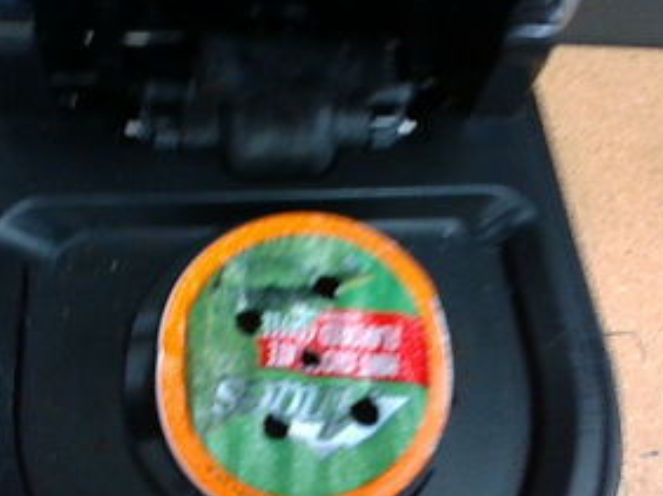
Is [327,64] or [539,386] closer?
[327,64]

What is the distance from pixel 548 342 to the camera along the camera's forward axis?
139 millimetres

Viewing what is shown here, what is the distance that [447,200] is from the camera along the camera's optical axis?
0.149m

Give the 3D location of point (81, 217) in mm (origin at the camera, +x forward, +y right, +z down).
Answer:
(136, -47, -6)

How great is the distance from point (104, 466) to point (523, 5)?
0.110 metres

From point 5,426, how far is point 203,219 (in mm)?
50

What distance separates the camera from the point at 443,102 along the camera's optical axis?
160 millimetres

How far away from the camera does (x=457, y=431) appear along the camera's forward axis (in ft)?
0.442

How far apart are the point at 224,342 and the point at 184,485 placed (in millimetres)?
24

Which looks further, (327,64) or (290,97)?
(290,97)

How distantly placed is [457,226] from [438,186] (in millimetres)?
12

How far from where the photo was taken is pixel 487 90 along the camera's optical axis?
0.486 feet

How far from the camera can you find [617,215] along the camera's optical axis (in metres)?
0.488

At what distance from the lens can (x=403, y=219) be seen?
152 millimetres

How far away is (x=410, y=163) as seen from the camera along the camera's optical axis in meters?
0.148

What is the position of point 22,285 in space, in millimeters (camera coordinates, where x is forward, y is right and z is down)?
(131, -55, 7)

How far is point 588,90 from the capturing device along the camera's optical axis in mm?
535

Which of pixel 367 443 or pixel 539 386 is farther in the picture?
pixel 539 386

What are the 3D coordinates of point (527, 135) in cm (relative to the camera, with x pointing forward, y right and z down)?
(15.5, 4.2, -2.4)

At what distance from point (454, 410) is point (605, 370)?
2.9 cm
